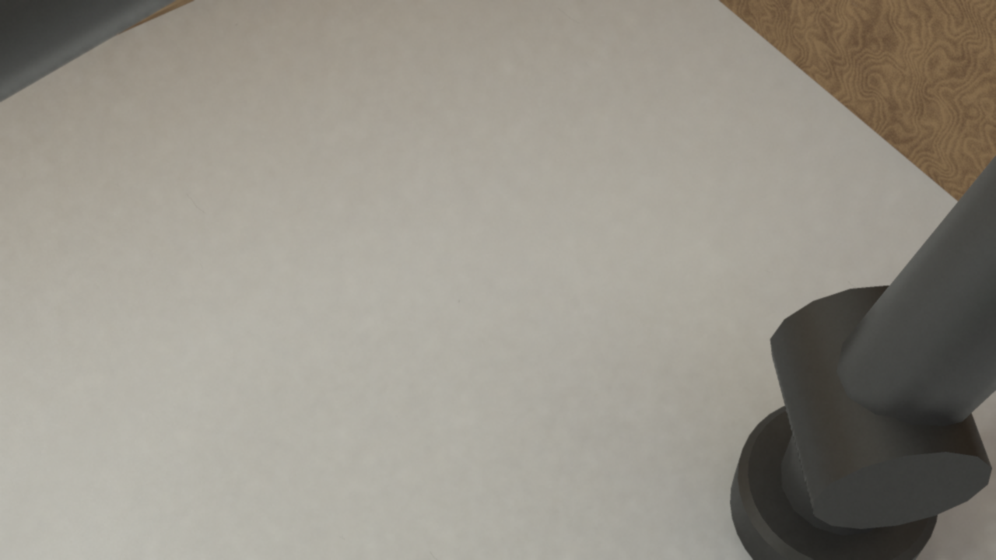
**Which is closer to the camera if you compare the point at (x=883, y=553) and the point at (x=697, y=141)?**
The point at (x=883, y=553) is nearer the lens.

**From where the camera is, is the point at (x=882, y=394) the more distant one compared to the point at (x=136, y=61)?**
No.

**For this image, is the point at (x=156, y=227) less than 100 cm away from the camera?**
Yes.

**How far away from the viewer does the point at (x=980, y=313) sit? Roughly is fine.**
About 37 cm.

**What's the depth of the point at (x=761, y=536) in this frame? Roughly is fine.**
I'd say 51 cm.

